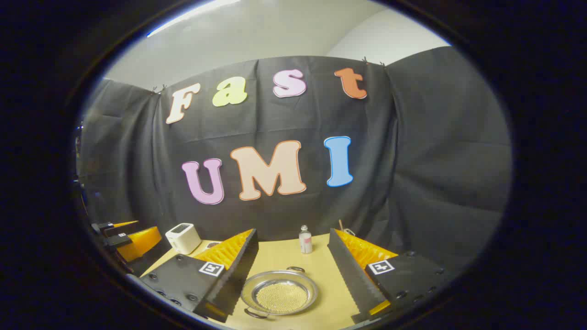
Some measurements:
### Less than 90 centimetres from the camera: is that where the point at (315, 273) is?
yes

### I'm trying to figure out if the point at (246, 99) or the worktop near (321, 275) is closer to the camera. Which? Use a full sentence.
Depth-wise, of the point at (246, 99) and the worktop near (321, 275), the nearer is the worktop near (321, 275).

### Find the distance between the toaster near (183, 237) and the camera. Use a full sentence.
The range from the camera to the toaster near (183, 237) is 55.4 centimetres.

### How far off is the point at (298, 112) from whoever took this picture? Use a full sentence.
From the look of it, the point at (298, 112) is 75.5 centimetres from the camera.

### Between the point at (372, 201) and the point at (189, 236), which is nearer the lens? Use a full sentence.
Of the point at (189, 236) and the point at (372, 201), the lower depth value goes to the point at (189, 236).

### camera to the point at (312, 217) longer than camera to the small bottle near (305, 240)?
yes

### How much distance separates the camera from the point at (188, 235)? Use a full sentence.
The distance between the lens and the point at (188, 235) is 60.8 centimetres.

